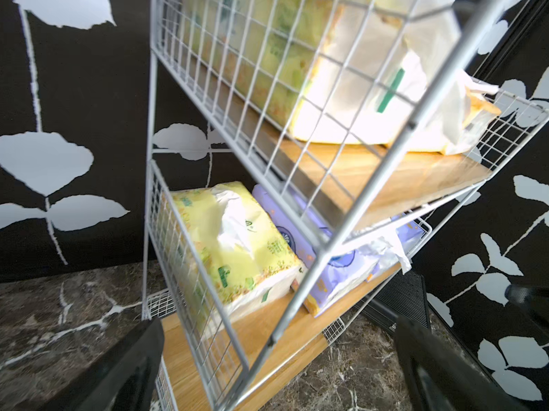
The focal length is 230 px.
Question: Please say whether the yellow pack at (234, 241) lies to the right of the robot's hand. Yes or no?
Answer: no

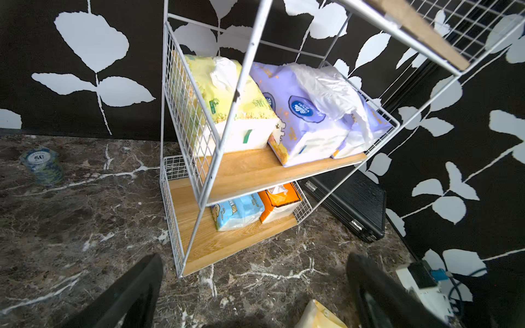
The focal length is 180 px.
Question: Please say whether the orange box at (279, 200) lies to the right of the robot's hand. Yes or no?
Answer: yes

